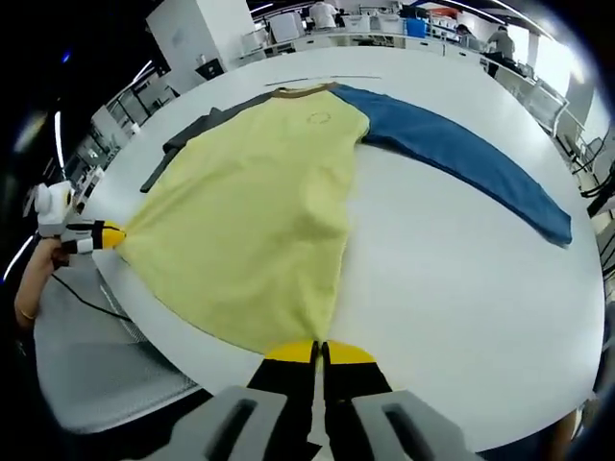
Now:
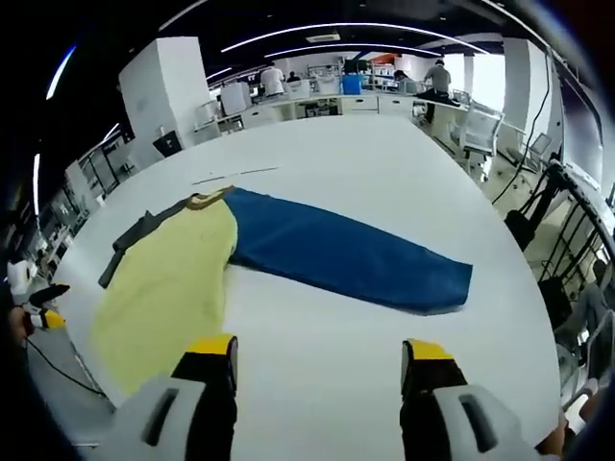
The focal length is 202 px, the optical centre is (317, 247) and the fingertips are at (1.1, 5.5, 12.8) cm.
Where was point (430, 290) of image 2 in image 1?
[550, 222]
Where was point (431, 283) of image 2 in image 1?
[550, 217]
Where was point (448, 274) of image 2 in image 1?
[558, 214]
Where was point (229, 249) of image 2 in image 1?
[362, 127]
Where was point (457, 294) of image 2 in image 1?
[565, 234]
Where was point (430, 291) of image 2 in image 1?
[550, 222]
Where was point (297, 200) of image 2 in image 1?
[421, 107]
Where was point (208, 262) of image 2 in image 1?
[327, 140]
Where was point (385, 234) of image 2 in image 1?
[511, 161]
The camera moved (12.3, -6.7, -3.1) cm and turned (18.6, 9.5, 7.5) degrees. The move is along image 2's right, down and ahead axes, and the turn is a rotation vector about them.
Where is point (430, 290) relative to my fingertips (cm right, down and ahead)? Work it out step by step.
Match in image 1: (550, 222)
Lens distortion: too large to triangulate
Estimated depth ≈ 18.9 cm
Right of the camera ≈ 12.0 cm
Down from the camera ≈ 4.6 cm
From the fingertips = (right, down, depth) - fingertips = (12.0, 4.6, 18.9) - (1.1, 5.5, 12.8) = (10.9, -0.9, 6.1) cm
Between the fingers? no
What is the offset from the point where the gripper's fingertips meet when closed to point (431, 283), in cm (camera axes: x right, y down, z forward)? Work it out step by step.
Match in image 1: (550, 217)
Lens distortion: too large to triangulate
Estimated depth ≈ 19.4 cm
Right of the camera ≈ 12.6 cm
Down from the camera ≈ 4.0 cm
From the fingertips = (right, down, depth) - fingertips = (12.6, 4.0, 19.4) - (1.1, 5.5, 12.8) = (11.5, -1.5, 6.6) cm
Between the fingers? no
